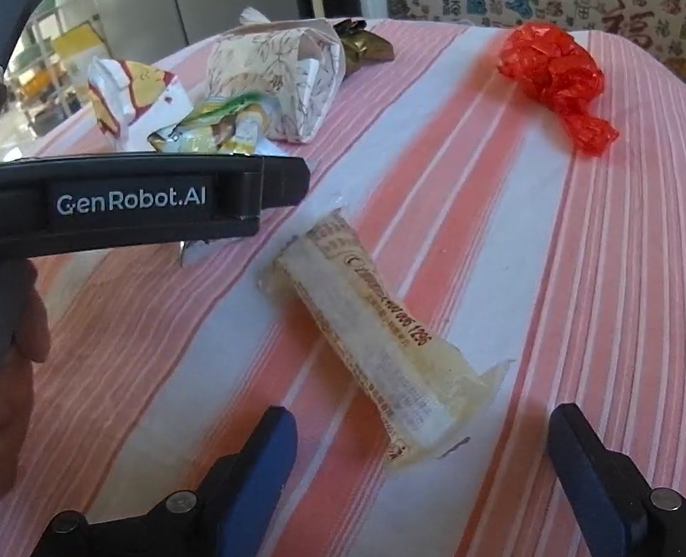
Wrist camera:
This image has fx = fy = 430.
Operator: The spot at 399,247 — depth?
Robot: 0.164 metres
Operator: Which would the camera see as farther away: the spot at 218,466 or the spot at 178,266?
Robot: the spot at 178,266
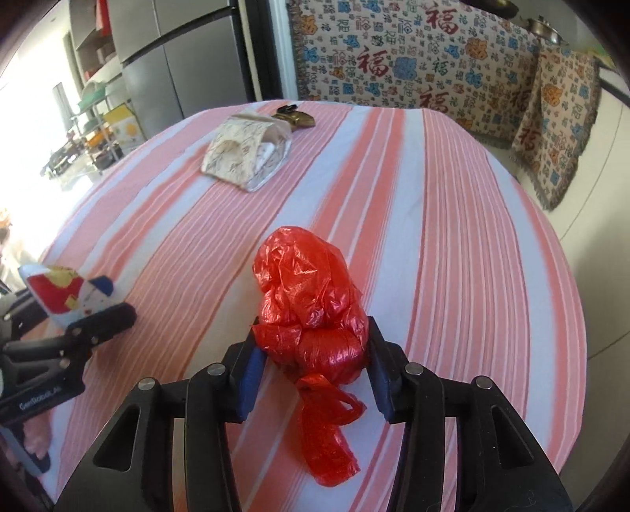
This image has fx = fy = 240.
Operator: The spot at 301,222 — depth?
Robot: 0.173 metres
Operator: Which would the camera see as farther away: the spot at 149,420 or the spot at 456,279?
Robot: the spot at 456,279
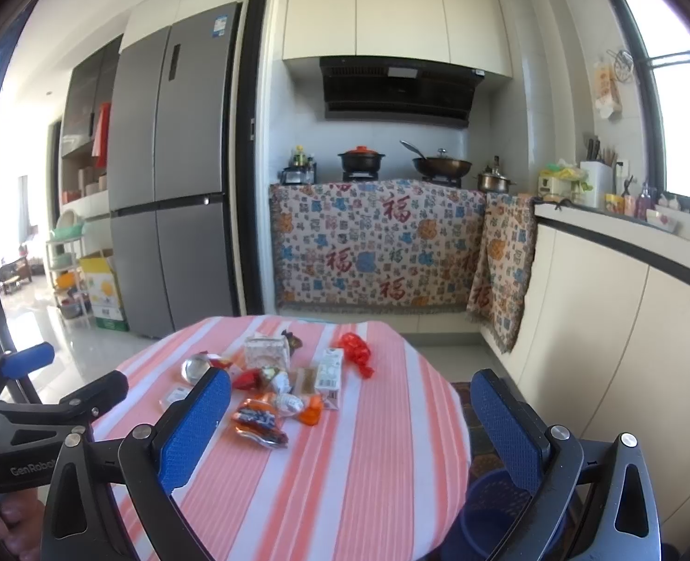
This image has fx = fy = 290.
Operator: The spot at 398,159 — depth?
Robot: 1.694 metres
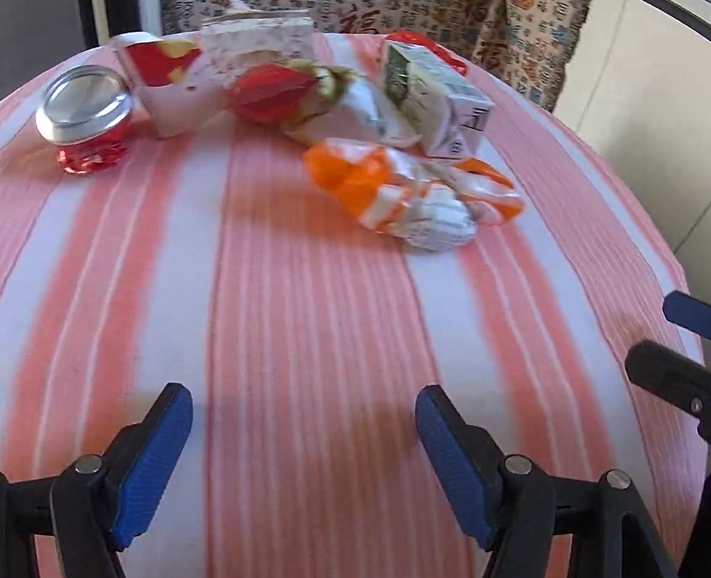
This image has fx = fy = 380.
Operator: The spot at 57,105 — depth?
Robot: 0.144 metres
